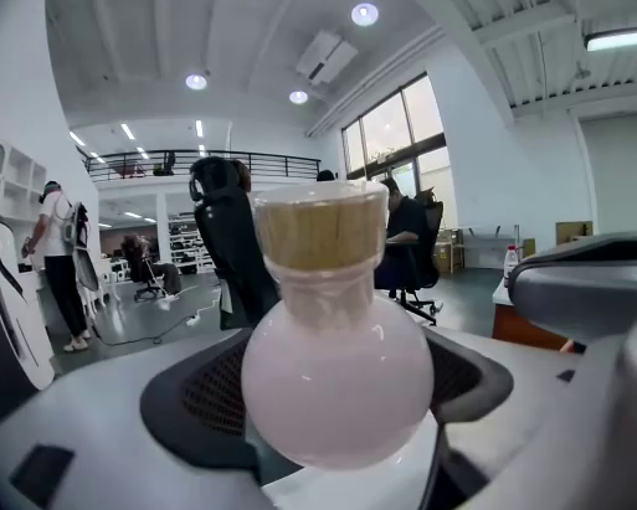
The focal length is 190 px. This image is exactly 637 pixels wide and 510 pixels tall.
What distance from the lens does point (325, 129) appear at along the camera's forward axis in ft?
20.199

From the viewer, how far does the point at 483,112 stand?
207.3 cm

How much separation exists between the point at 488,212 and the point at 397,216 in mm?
2620

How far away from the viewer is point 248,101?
4.939 metres

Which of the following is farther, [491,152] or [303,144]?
[303,144]

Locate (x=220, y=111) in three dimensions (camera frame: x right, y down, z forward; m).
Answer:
(-3.247, -4.504, 4.695)

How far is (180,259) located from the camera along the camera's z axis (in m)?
5.337

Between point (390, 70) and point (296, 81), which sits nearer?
point (390, 70)

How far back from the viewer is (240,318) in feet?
2.674

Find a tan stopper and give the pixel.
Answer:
(322,236)

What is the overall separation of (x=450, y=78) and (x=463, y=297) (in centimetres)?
427.9

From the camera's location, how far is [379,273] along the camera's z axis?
1.355m

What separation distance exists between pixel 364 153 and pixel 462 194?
11.311 ft

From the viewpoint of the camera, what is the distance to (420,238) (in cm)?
126.2

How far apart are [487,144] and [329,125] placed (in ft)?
17.403

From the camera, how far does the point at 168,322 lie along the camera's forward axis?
73.29 inches

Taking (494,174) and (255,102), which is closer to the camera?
(494,174)

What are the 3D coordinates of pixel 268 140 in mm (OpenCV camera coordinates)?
(-1825, -4001, 5881)
